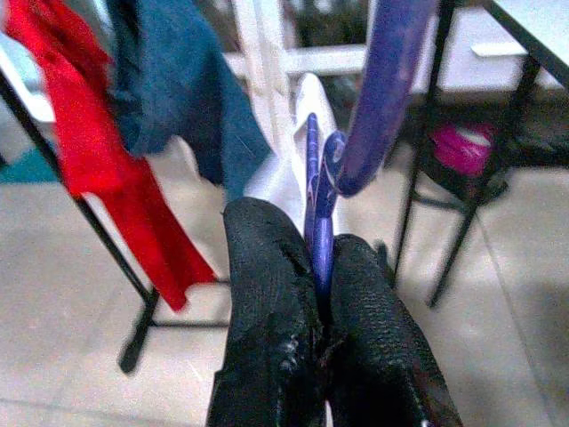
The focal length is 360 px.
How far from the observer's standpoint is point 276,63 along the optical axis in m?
1.054

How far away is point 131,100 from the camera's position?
520 millimetres

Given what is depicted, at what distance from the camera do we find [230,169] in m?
0.523

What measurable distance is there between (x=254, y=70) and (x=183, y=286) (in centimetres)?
67.1

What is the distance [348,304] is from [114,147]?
0.471 m

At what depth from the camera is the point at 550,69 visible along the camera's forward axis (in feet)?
1.173

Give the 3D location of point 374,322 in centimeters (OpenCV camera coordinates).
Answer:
(1.5, 1.9, 6.0)

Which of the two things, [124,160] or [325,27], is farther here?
[325,27]

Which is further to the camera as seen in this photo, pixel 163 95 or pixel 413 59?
pixel 163 95

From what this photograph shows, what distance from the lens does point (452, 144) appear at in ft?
3.622

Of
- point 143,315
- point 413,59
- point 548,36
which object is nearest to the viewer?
point 413,59

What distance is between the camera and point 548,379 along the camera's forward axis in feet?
2.625

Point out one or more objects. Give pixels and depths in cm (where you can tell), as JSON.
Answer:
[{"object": "purple hanger", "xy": [317, 191]}, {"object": "hook", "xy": [382, 97], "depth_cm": 5.4}]

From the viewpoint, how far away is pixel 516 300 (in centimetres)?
91.6

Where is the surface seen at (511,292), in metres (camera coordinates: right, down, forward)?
(0.594, 0.218, 0.930)

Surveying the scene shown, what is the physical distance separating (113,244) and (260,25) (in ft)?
2.283

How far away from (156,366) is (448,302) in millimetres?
771

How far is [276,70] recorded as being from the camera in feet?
3.503
